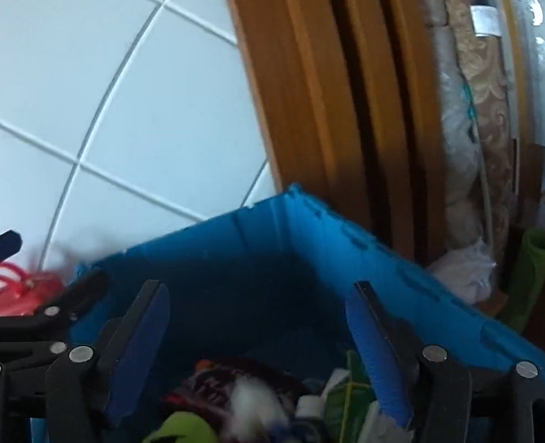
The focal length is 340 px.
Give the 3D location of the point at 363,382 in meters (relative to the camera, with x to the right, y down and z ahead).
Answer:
(0.104, 0.183, 0.343)

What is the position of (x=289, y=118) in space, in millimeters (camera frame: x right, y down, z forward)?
(38, -223, 713)

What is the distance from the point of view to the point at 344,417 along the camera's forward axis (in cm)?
31.6

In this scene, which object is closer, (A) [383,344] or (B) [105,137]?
(A) [383,344]

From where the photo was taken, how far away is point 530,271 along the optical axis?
0.894 m

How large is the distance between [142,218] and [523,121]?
1.276 metres

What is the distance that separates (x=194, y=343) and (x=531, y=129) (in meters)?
1.272

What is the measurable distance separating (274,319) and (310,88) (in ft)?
1.615

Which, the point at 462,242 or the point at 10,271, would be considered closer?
the point at 10,271

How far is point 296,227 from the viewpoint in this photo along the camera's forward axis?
57.4 centimetres

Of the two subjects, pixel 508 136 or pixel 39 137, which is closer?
pixel 39 137

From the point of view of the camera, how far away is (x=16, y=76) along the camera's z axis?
1.810 feet

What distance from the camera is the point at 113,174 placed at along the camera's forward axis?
28.30 inches

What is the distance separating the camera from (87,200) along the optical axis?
0.715 m

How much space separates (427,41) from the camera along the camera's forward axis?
2.399ft

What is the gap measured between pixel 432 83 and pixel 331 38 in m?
0.334

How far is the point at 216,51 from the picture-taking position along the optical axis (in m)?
0.707
